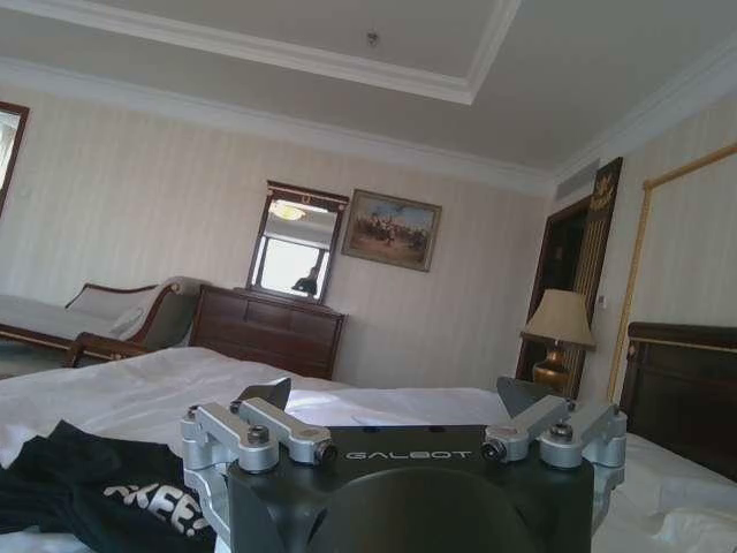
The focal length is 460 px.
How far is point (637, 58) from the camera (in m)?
2.24
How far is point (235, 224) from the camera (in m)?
3.89
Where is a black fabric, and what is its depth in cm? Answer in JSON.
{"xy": [119, 494], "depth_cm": 62.7}
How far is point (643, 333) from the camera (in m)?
2.07
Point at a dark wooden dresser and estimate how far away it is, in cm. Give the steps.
Pixel: (288, 334)
Opposite edges: (196, 315), (338, 346)
Size in the image = √((338 - 196)² + (346 - 315)²) = 145 px
True size ≈ 109.6 cm
Distance = focal length · true size / size in the image = 460 · 109.6 / 145 = 347.7 cm
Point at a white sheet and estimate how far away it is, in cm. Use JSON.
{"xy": [136, 398], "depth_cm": 115.7}
